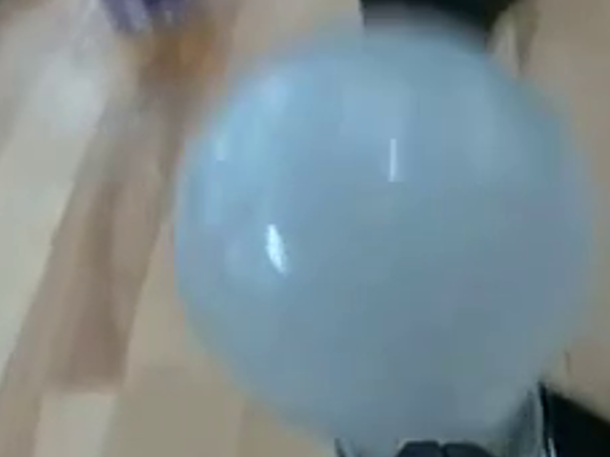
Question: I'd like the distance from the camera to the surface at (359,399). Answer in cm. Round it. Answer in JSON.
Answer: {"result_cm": 12}

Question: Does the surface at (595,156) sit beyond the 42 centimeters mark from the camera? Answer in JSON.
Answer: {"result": false}

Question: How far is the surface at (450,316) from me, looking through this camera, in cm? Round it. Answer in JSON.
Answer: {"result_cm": 12}

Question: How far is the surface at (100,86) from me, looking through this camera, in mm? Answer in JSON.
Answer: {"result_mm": 415}

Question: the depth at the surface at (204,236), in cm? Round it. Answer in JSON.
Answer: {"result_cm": 13}

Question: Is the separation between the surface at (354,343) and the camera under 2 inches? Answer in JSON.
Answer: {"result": false}

